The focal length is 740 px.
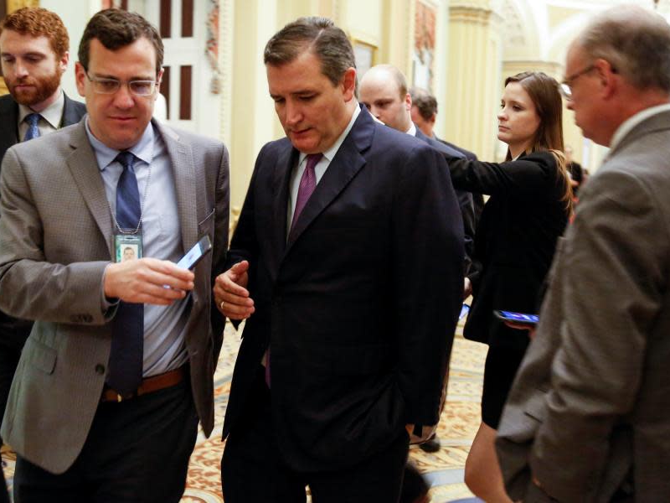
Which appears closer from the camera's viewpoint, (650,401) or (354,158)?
(650,401)

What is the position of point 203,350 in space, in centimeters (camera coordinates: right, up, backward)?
(-37, -28, -210)

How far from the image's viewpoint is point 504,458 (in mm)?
1628

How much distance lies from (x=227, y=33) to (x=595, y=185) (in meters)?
6.49

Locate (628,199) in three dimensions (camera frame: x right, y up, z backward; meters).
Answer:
(0.56, 0.10, -1.42)

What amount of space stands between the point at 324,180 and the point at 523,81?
1.16 m

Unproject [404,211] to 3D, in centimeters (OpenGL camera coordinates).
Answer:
(18, 11, -196)

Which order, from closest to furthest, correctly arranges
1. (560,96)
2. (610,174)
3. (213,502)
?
(610,174), (560,96), (213,502)

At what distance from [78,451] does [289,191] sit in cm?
90

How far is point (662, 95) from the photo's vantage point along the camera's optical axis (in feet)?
5.11

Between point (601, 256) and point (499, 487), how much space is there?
1.57m

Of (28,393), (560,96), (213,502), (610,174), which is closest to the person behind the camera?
(610,174)

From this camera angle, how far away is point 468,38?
1423 centimetres

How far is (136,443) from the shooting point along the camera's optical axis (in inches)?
77.4

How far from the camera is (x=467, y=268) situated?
3.31m

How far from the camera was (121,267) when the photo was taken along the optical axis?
5.73 feet

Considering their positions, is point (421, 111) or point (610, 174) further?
point (421, 111)

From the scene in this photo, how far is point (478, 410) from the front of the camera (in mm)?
5013

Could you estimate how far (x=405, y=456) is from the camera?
2125mm

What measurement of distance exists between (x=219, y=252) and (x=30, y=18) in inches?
44.2

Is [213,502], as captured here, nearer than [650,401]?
No

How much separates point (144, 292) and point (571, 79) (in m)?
1.07

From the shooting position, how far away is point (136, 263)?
5.70 ft
